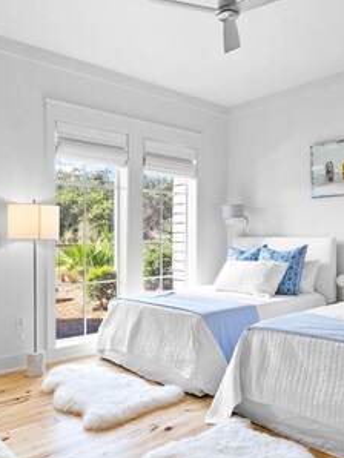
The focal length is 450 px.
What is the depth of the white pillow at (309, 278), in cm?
436.3
